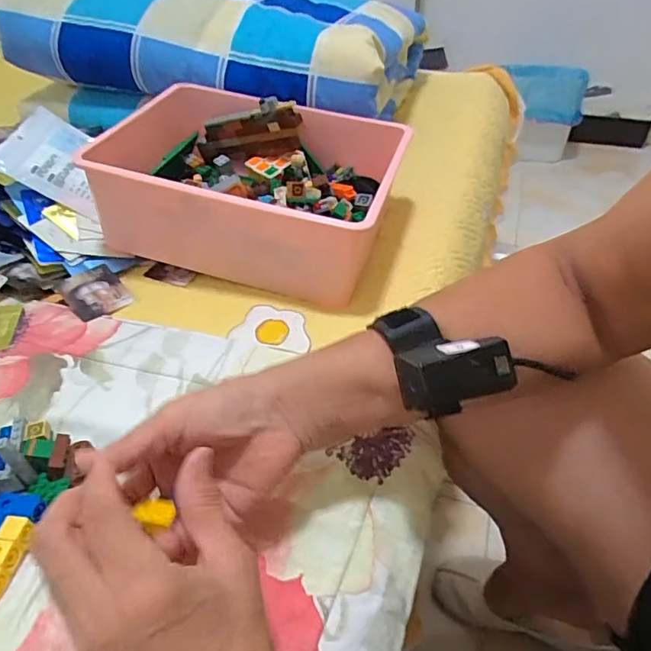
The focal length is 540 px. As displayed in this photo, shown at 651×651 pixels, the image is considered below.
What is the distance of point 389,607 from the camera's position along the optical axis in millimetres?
343

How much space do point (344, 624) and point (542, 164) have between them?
1.730 metres

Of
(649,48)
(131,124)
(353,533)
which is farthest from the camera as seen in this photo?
(649,48)

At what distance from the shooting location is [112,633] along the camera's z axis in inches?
8.50

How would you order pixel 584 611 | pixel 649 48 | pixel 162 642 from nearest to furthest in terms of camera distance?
pixel 162 642, pixel 584 611, pixel 649 48

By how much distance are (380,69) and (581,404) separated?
0.447 meters

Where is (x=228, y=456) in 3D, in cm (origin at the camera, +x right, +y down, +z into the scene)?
(-6.0, 8.1, 33.0)

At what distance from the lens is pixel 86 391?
45.6cm

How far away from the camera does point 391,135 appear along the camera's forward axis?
2.187 feet

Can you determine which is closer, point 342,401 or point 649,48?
point 342,401

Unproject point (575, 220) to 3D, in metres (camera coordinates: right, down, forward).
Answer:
(0.781, -0.329, 1.717)

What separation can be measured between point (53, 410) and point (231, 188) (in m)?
0.266

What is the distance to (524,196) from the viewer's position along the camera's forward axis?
171.2 centimetres

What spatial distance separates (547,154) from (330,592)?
68.74 inches

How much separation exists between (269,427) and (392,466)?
125 mm

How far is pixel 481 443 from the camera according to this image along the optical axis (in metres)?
0.417

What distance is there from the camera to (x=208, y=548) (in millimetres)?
257

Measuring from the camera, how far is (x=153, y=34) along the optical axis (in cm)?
67.9

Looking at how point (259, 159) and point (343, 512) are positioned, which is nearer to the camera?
point (343, 512)

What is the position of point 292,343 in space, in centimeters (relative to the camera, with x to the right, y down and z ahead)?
(-3.1, 1.7, 49.8)

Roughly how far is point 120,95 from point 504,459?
0.677m

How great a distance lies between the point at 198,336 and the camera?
0.505 m

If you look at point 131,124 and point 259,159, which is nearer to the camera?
point 131,124
